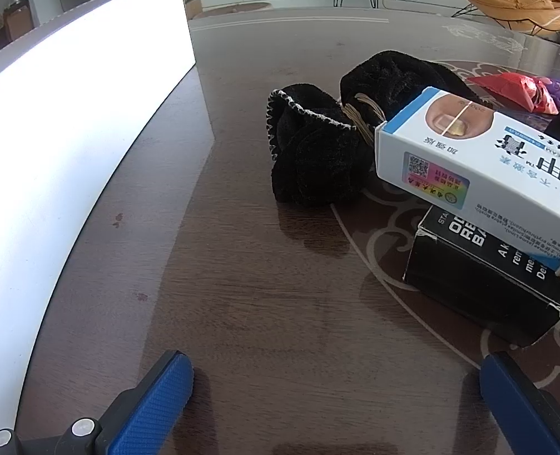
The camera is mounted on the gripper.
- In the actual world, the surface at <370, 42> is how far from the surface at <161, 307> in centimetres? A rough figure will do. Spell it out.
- thirty-one centimetres
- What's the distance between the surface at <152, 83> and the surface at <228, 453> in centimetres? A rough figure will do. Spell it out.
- twenty-three centimetres
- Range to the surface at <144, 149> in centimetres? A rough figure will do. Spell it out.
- twenty-one centimetres
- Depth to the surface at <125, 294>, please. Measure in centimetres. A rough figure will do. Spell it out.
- fourteen centimetres
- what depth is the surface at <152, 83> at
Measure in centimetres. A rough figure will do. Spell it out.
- twenty-two centimetres
